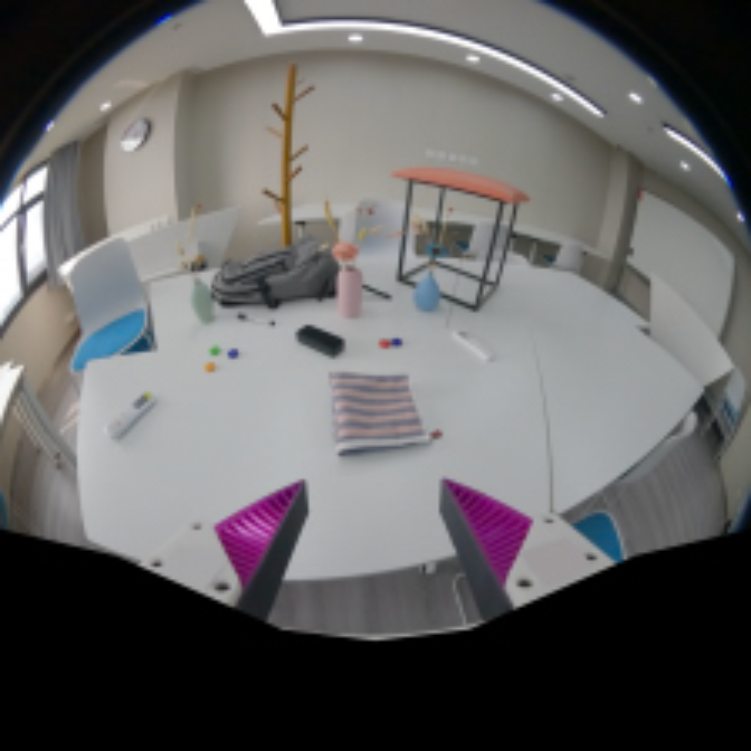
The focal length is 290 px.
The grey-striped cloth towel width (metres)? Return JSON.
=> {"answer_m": 0.17}
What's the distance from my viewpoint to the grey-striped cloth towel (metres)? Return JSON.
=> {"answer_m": 0.58}
